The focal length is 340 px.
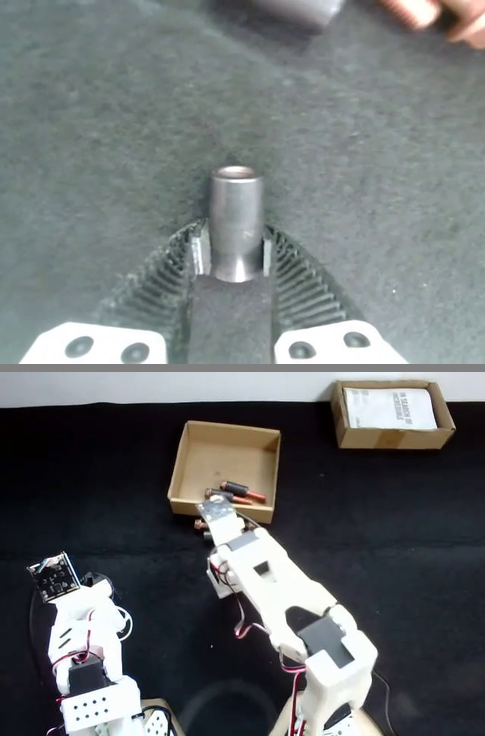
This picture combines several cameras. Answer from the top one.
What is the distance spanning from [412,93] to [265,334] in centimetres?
12.0

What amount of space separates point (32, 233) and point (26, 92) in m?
0.06

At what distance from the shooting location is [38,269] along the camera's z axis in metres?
0.15

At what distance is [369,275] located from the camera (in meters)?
0.15

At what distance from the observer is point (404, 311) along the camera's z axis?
0.15 meters

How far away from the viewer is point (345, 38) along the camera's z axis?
0.12 m

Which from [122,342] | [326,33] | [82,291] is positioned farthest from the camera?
[82,291]

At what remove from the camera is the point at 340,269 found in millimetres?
147

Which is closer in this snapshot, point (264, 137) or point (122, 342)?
point (122, 342)

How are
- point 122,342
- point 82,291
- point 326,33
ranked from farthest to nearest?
point 82,291, point 326,33, point 122,342

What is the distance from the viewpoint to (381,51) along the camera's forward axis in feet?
0.41

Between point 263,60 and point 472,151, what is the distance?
0.291ft

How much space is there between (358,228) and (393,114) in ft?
0.15

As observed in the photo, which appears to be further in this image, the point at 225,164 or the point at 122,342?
the point at 225,164

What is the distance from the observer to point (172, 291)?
95mm

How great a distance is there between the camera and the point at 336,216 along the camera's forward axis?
14.0cm

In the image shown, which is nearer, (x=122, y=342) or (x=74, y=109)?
(x=122, y=342)

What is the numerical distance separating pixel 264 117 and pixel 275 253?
0.05 metres

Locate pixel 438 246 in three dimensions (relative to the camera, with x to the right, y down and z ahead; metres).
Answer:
(0.083, 0.029, 0.144)

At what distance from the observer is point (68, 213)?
5.57 inches

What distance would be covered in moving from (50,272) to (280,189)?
10.5 cm

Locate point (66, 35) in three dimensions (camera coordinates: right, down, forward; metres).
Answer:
(-0.062, -0.050, 0.123)

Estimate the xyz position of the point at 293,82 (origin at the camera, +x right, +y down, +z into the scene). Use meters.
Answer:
(0.020, -0.034, 0.126)
